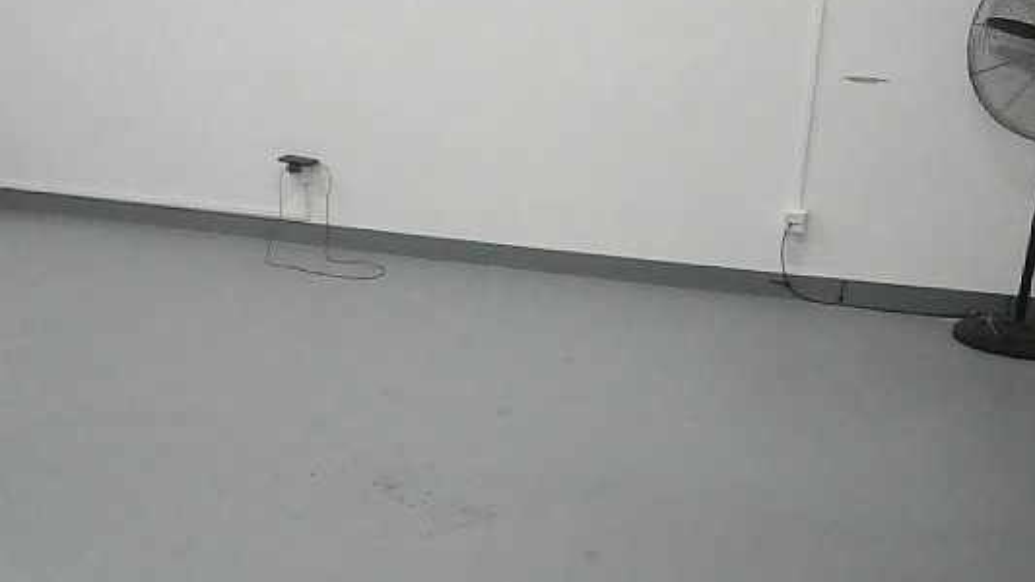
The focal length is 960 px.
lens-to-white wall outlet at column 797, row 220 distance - 3475 millimeters.
